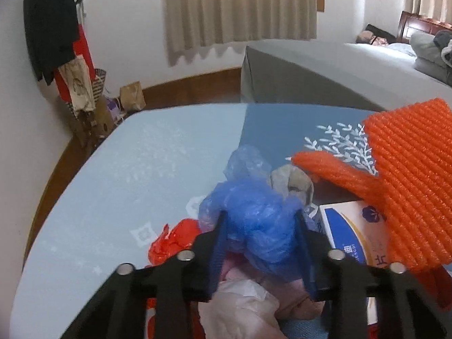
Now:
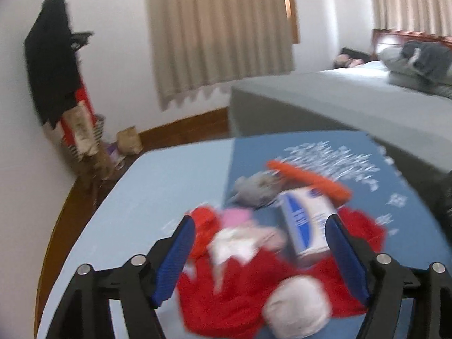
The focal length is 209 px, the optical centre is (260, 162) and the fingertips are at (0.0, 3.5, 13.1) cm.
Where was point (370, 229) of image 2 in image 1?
[441, 289]
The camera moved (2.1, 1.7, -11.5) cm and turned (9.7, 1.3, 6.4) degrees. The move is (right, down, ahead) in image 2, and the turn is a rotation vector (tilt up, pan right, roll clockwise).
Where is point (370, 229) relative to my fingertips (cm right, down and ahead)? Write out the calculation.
Same point in image 1: (441, 289)
Lens distortion: too large to triangulate
Depth by eye ≈ 18.9 cm
Right of the camera ≈ 11.6 cm
Down from the camera ≈ 7.1 cm
From the fingertips = (right, down, depth) - fingertips = (11.6, 7.1, 18.9) - (0.0, 3.5, 13.1) = (11.6, 3.6, 5.8) cm
Between the fingers? no
